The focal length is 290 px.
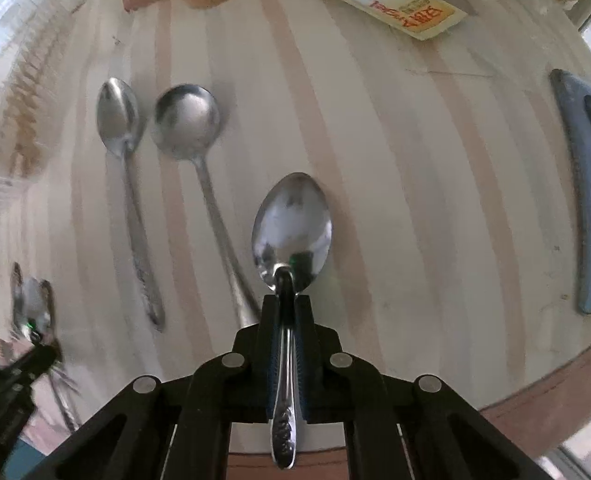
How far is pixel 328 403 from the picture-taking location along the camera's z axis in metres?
0.063

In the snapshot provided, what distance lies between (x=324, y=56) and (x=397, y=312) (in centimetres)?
13.9

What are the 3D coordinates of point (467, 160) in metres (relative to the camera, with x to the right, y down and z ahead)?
(0.086, -0.039, 0.122)

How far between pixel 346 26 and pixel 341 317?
16.3 cm

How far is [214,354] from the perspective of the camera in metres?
0.137

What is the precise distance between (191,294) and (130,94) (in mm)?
132

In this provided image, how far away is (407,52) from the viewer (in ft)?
0.422

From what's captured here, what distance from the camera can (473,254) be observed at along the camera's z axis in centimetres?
11.9

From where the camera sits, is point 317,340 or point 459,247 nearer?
point 317,340

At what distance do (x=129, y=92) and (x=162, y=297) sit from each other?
130 mm

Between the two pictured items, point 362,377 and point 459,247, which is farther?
point 459,247

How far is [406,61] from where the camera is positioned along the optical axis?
0.422 feet

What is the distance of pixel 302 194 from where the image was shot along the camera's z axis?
116 millimetres

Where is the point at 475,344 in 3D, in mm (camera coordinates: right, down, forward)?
(90, 52, 116)

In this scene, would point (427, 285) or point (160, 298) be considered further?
point (160, 298)

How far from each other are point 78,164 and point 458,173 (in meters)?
0.242

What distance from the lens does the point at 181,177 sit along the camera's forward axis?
0.475ft

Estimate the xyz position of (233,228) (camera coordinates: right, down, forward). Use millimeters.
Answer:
(-30, -6, 138)

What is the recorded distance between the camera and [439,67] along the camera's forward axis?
0.126 metres

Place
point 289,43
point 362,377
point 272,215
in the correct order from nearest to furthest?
point 362,377
point 272,215
point 289,43

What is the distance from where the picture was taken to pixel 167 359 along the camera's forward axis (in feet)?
0.462

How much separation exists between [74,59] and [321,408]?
1.077 ft

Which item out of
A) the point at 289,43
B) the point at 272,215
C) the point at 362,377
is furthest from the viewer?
the point at 289,43
